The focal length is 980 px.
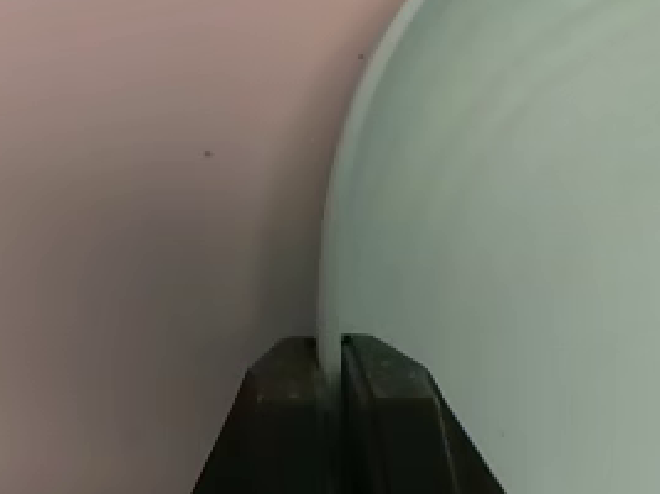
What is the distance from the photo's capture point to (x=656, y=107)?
190 millimetres

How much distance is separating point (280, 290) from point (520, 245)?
55 mm

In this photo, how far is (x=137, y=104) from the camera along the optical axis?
14.7 cm

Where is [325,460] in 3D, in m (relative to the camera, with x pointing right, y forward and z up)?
(-0.001, 0.121, -0.027)

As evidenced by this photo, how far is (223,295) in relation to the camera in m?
0.140

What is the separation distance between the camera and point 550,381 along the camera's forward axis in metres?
0.171

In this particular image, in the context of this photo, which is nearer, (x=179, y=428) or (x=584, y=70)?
(x=179, y=428)

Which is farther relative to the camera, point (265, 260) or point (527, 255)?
point (527, 255)

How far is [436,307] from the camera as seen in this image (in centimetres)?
17.2

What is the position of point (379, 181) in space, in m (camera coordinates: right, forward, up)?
(0.008, 0.175, 0.011)

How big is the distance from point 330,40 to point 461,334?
5.5 centimetres

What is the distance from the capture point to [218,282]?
141 millimetres

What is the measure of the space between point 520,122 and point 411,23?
1.10 inches

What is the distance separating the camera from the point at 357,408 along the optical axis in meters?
0.133

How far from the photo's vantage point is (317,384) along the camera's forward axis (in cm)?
13.8

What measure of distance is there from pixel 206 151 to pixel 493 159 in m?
0.059

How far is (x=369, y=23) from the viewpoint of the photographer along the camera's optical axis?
15.6cm

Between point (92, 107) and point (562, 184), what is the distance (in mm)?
87

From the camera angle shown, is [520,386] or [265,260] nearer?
[265,260]

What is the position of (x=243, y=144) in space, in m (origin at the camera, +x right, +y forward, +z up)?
(-0.013, 0.148, 0.015)
